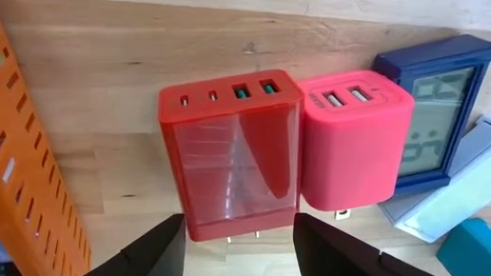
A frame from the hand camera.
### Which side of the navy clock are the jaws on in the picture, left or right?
Left

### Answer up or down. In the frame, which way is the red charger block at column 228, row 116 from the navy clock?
Down

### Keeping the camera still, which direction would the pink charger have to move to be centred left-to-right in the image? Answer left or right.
Left

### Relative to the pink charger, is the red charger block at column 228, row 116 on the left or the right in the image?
Left

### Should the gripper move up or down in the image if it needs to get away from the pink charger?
Down

